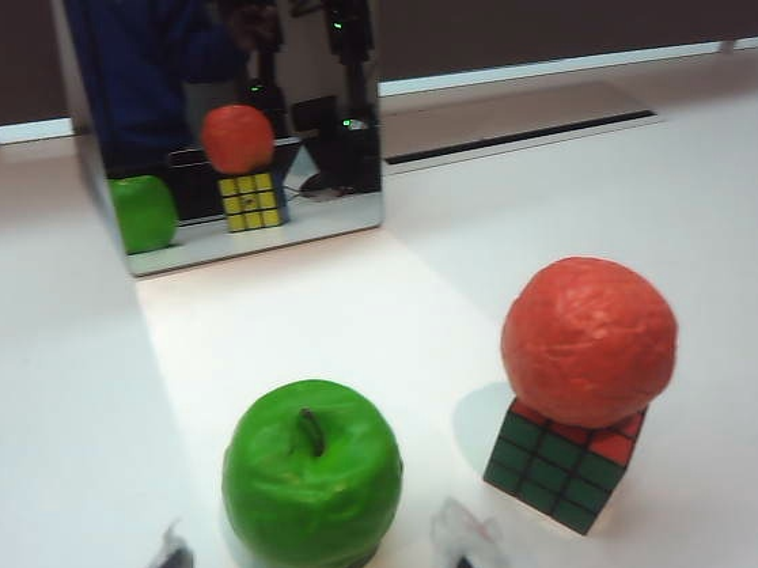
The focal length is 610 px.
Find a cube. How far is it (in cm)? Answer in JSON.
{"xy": [564, 469], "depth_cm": 29.4}
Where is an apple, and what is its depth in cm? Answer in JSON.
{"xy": [314, 468], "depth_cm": 24.9}
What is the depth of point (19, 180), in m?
0.494
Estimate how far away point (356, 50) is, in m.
0.432
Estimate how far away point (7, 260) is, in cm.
42.2
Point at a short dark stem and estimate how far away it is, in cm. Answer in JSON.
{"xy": [314, 431], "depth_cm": 26.0}
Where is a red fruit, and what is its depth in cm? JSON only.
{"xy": [588, 329], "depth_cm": 24.5}
